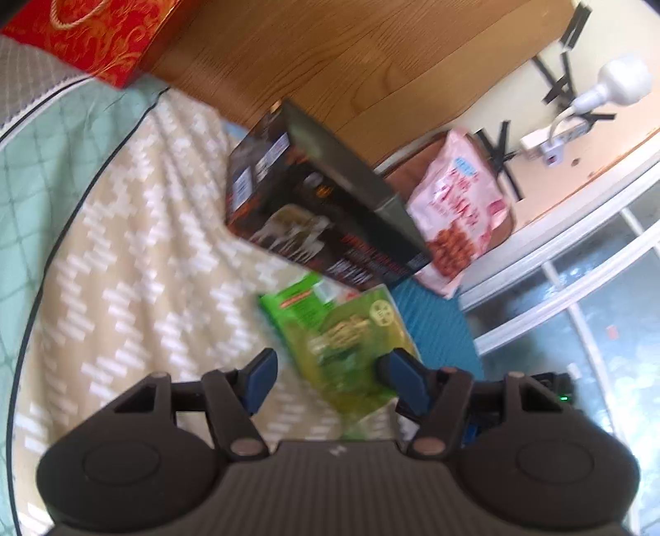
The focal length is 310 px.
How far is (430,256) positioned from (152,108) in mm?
322

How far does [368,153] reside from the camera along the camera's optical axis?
1.493 feet

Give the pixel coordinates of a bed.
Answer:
(135, 263)

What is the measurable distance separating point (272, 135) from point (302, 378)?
0.185 meters

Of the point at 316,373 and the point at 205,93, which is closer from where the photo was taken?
the point at 316,373

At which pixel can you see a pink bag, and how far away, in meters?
[458,206], 0.440 meters

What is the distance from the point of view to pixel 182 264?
17.1 centimetres

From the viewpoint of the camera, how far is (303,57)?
30.7cm

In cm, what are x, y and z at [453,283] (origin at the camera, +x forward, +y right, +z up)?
(54.9, 21.8, -0.1)

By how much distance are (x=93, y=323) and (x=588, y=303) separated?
2.549 feet

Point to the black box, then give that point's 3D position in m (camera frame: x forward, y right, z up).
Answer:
[313, 206], at (0.223, -0.018, 0.057)

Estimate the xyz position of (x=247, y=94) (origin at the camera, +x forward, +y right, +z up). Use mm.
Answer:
(338, -119, 249)

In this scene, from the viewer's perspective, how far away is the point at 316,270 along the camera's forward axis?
0.931ft

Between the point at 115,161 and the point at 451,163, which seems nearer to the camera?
the point at 115,161

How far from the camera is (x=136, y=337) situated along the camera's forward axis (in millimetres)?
127

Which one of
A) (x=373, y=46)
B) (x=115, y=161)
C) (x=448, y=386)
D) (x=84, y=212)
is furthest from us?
(x=373, y=46)

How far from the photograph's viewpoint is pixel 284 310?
0.667ft

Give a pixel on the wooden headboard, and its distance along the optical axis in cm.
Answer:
(330, 61), 31.4 cm

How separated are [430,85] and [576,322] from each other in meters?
0.557

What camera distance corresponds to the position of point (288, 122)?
0.701 ft

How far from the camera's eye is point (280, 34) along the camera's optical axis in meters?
0.275
